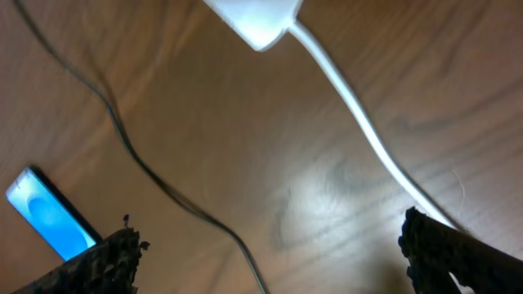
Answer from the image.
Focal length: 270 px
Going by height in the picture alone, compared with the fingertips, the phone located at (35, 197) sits higher.
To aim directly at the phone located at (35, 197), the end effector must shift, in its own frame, down.
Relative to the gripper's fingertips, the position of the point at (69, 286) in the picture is lower.
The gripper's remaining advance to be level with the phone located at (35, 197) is 204 mm.
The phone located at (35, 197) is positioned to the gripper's left.
